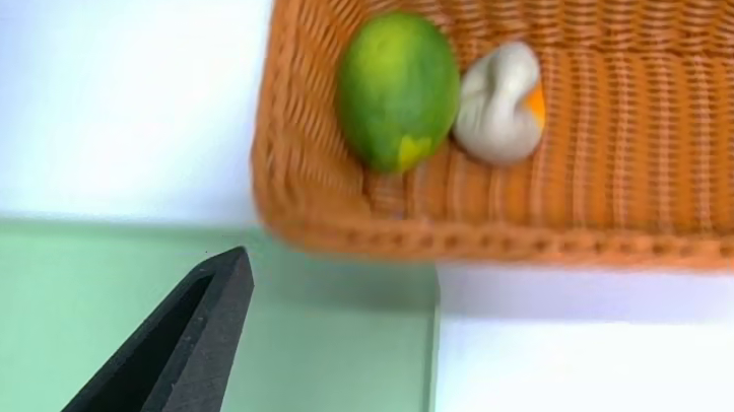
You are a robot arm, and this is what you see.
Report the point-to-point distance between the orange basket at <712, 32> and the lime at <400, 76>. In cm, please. approx. 18.8cm
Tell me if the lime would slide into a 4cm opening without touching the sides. no
